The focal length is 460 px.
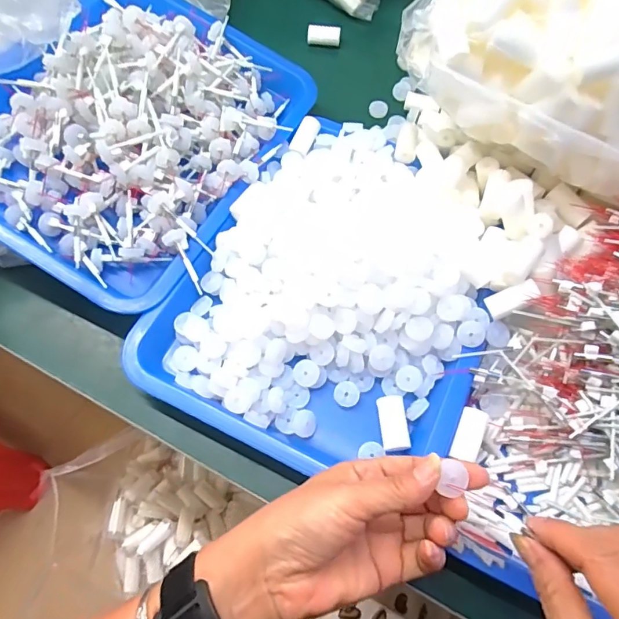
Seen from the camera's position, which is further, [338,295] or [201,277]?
[201,277]

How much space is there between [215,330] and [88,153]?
0.197 meters

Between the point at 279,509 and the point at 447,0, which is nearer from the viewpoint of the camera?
the point at 279,509

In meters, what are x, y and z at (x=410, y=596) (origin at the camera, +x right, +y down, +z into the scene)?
(0.088, 0.250, 0.404)

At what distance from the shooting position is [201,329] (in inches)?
15.27

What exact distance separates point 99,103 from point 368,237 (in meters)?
0.266

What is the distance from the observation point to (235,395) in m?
0.354

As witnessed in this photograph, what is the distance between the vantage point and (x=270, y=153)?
0.454 m

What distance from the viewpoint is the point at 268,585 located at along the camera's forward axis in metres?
0.245

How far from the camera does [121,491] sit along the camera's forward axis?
64.7 centimetres

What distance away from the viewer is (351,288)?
375 millimetres

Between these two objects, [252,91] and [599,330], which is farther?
[252,91]

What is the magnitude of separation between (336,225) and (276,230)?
2.12 inches

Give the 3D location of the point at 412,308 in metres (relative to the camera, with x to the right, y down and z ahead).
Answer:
(0.082, -0.001, 0.369)

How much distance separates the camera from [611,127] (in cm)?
34.3

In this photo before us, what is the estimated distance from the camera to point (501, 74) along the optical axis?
0.354m

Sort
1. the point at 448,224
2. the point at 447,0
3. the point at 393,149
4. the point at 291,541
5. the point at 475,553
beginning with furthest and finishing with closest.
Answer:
the point at 393,149 → the point at 448,224 → the point at 447,0 → the point at 475,553 → the point at 291,541

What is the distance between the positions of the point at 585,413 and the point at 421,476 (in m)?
0.156

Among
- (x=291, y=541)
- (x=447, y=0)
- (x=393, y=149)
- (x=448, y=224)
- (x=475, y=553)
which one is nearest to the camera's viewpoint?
(x=291, y=541)

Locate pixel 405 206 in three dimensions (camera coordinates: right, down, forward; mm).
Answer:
(88, -94, 425)

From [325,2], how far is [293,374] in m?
0.523

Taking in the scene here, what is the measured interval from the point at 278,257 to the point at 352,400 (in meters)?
0.137

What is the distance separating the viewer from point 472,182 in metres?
0.423
